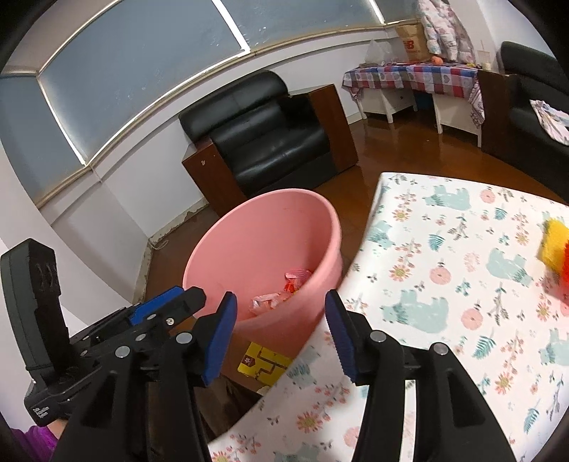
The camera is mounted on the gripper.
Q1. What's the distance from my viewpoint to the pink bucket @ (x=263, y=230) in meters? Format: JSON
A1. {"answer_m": 0.371}

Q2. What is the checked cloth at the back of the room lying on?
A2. The checked cloth is lying on a white table.

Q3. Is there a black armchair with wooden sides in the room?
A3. Yes, there is.

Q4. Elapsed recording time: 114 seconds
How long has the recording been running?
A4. 114 seconds

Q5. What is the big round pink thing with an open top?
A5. A bucket or tub.

